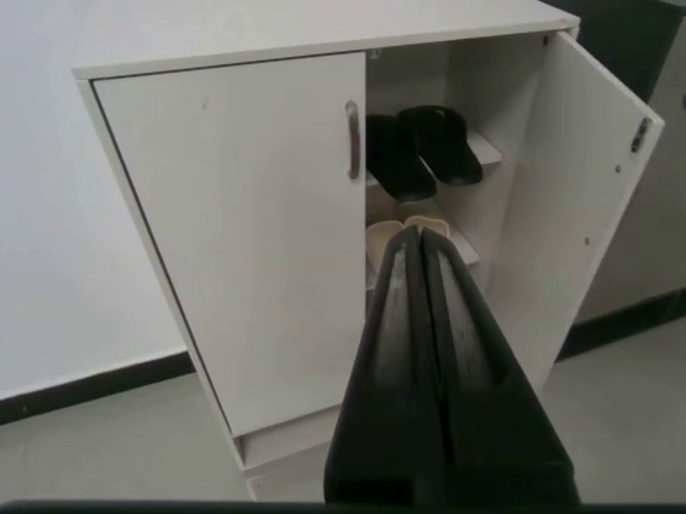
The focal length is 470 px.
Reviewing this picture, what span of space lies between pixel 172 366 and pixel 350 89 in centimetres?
87.5

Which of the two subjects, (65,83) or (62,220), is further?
(62,220)

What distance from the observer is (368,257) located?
888 millimetres

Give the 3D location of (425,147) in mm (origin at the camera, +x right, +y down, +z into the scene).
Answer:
(134, -178, 759)

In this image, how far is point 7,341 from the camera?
0.992 metres

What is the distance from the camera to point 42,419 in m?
1.114

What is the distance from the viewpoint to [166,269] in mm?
604

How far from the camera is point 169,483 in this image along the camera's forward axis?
100.7cm

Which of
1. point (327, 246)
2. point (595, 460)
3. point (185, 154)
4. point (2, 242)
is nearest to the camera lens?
point (185, 154)

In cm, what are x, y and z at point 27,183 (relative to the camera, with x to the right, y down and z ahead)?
(-51.3, -12.0, 80.8)

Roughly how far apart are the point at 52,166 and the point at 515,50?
29.54 inches

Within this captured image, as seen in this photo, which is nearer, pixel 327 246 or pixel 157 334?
pixel 327 246

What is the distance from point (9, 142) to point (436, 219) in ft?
2.510

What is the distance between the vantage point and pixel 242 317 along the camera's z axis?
702mm

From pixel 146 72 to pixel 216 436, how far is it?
84.7cm

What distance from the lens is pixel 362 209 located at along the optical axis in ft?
2.104

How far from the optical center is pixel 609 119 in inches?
21.11

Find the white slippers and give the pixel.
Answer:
(429, 224)
